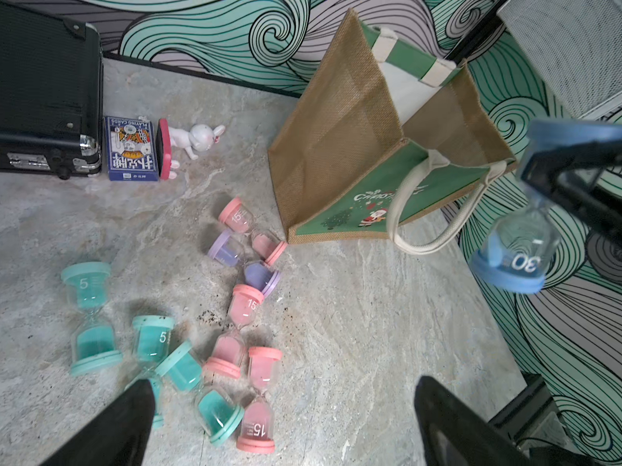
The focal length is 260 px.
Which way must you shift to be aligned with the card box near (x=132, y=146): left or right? left
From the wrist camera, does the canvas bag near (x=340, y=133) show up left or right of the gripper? right
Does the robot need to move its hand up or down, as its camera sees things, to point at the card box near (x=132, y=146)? up
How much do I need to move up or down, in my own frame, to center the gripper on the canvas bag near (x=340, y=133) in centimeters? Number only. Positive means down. -5.0
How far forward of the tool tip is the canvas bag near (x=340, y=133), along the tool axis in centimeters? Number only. 28.6
